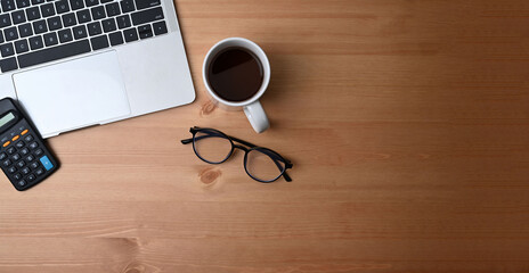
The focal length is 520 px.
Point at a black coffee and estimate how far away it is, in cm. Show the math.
Position in the image: (235, 74)
Edge pixels: (209, 67), (261, 81)
Span in the image = √((261 - 209)² + (81 - 67)²) = 54 px
Real span ≈ 6.6 cm
Depth = focal length × real span / span in the image = 520 × 6.6 / 54 = 63.6 cm
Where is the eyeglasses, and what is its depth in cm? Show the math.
Position in the image: (226, 148)
Edge pixels: (181, 140), (291, 179)
Span in the image = √((291 - 181)² + (179 - 140)²) = 117 px
Real span ≈ 15.2 cm
Depth = focal length × real span / span in the image = 520 × 15.2 / 117 = 67.6 cm
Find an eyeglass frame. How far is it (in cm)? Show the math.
Position in the image: (242, 148)
Edge pixels: (180, 140), (291, 167)
Span in the image = √((291 - 180)² + (167 - 140)²) = 114 px
Real span ≈ 14.6 cm
Depth = focal length × real span / span in the image = 520 × 14.6 / 114 = 66.6 cm
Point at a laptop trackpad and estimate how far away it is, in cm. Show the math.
Position in the image: (73, 93)
Edge pixels: (19, 101), (123, 85)
Span in the image = √((123 - 19)² + (101 - 85)²) = 105 px
Real span ≈ 13.3 cm
Depth = focal length × real span / span in the image = 520 × 13.3 / 105 = 65.9 cm
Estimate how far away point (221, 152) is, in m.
0.679
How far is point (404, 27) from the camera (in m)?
0.680
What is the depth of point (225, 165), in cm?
67.8
